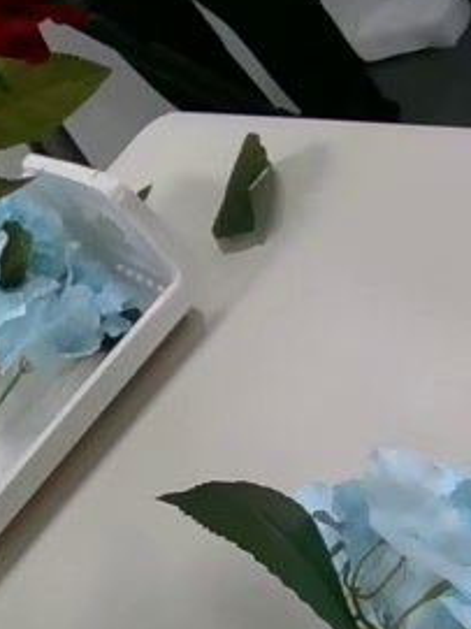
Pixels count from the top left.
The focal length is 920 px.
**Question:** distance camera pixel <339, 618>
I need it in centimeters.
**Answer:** Roughly 32.0 centimeters

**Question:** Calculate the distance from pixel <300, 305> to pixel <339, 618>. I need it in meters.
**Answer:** Roughly 0.328 meters

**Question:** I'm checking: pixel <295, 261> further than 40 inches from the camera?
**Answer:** No

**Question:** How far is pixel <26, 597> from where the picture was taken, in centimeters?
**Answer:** Roughly 61.6 centimeters

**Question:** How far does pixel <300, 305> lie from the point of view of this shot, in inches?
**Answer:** Roughly 24.7 inches

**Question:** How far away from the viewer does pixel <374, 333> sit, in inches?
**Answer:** Roughly 21.6 inches

